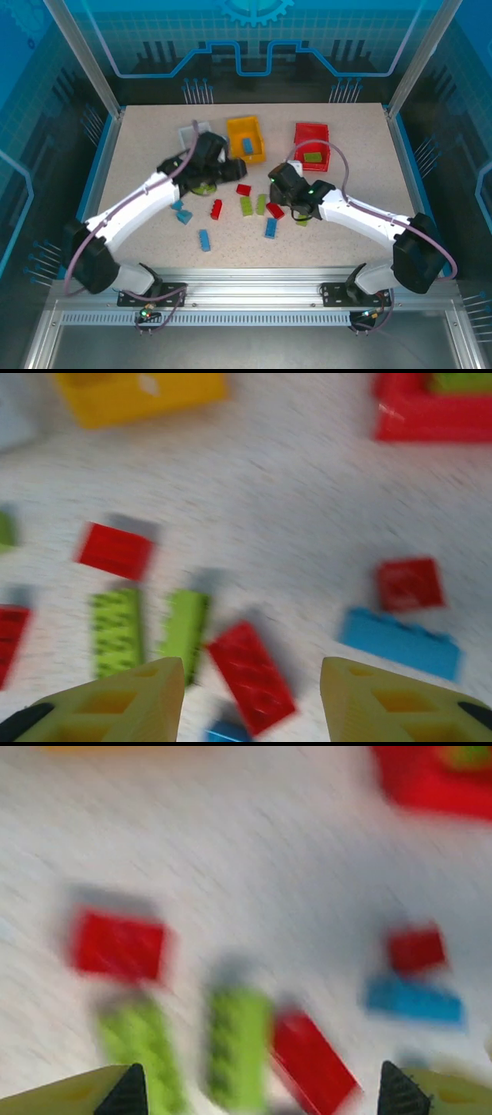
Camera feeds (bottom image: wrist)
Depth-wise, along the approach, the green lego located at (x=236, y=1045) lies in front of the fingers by fourteen centimetres.
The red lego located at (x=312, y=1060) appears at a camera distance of thirty centimetres.
